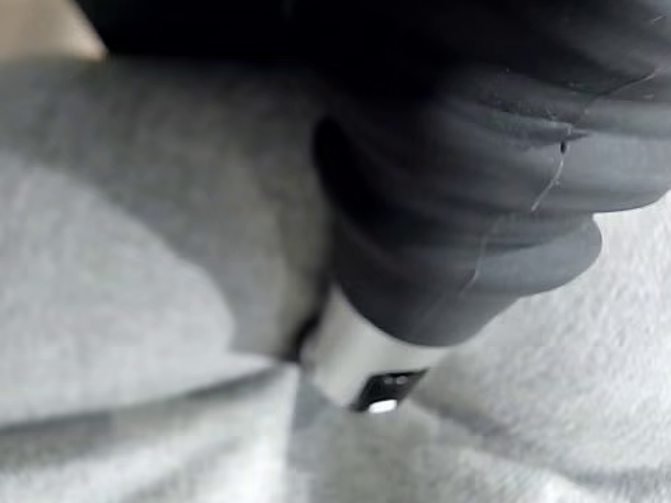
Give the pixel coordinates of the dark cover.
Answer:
(477,150)

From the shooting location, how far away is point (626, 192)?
6.1cm

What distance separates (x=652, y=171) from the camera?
0.200 ft

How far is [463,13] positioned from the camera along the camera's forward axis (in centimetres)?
5.8

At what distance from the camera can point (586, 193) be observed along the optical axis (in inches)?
2.33

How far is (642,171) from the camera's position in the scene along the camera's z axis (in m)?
0.060
